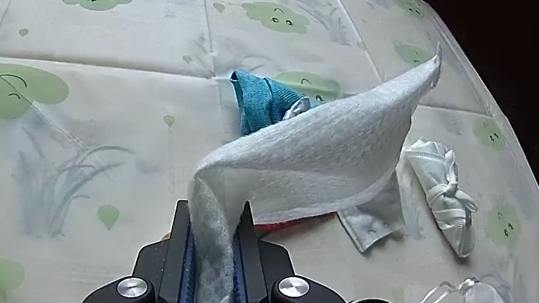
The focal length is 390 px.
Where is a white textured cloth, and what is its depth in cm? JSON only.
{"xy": [436, 169], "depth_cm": 25.7}
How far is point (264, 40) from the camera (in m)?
0.327
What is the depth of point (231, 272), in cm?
9.6
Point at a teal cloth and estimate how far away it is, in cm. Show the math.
Position in the image: (264, 101)
Opposite edges: (238, 103), (298, 92)
Apparent span = √((298 - 238)² + (103 - 92)²) = 61 px
True span ≈ 3.9 cm
Depth = focal length × true span / apparent span = 390 × 3.9 / 61 = 24.9 cm
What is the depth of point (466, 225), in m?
0.232
